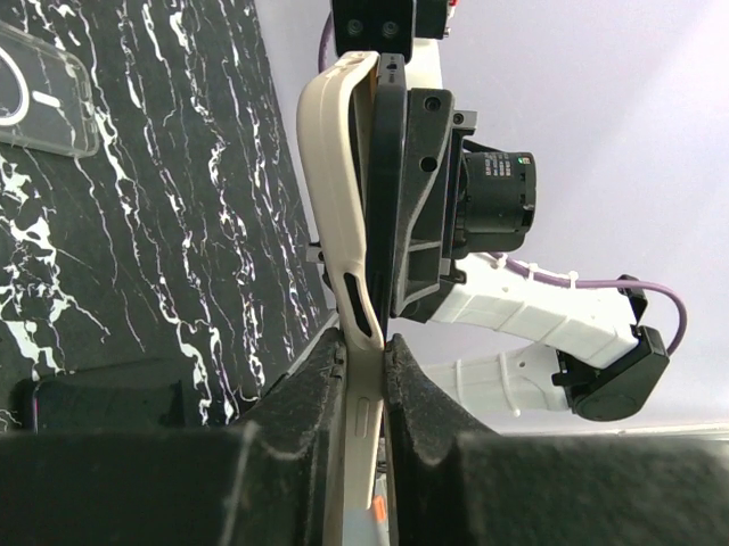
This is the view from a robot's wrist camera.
Operator: Please give distance of the spot at (490, 30) from the spot at (44, 445). I need it in meters. Round it. Number only.
Robot: 0.78
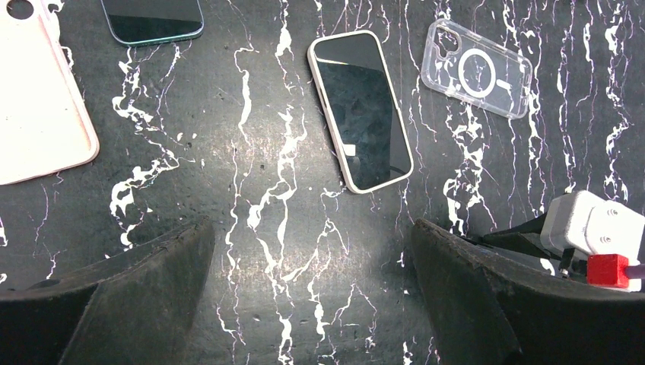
Operator: Please give distance of the spot at (589, 65) from the spot at (339, 201). I need it in meters. Round it. Number only.
Robot: 0.42
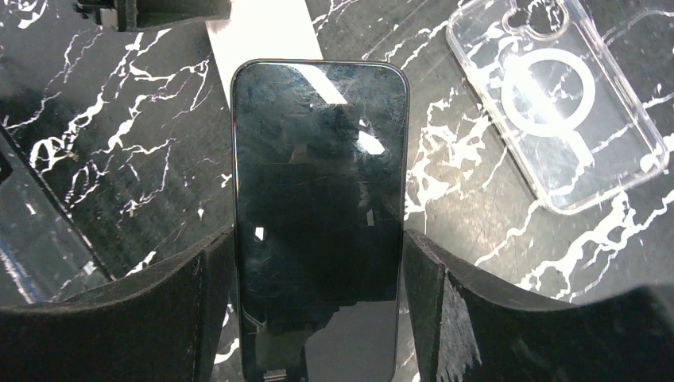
Operator: Please give distance of the spot at (155, 24) from the spot at (64, 60). I need it in meters. Round it. Number only.
Robot: 0.15
